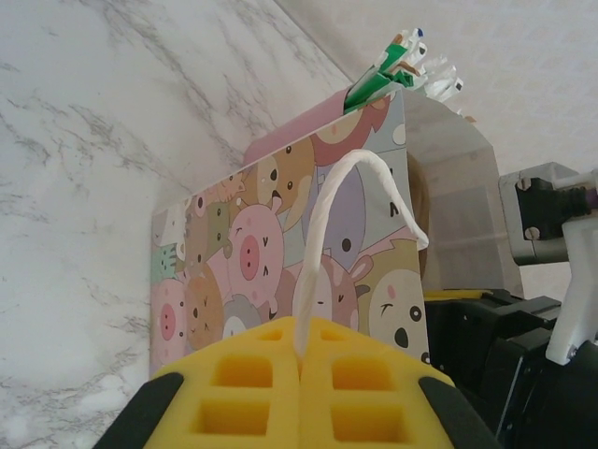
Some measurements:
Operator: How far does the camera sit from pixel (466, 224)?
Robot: ~23.4 cm
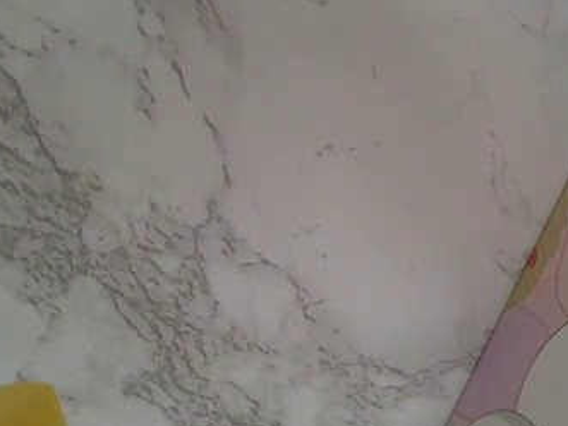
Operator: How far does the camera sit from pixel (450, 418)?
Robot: ~22.7 cm
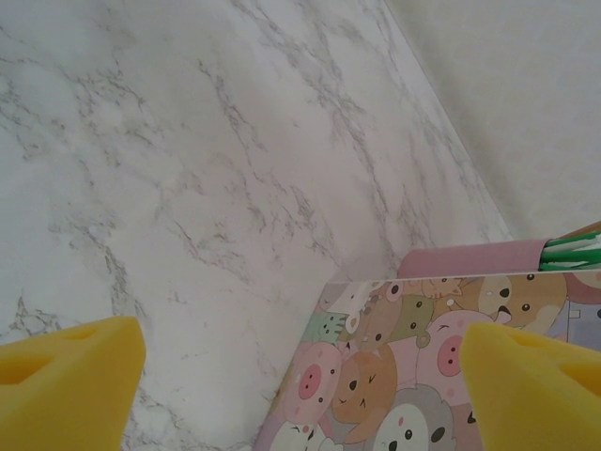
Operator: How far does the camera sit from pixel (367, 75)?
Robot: ~46.7 cm
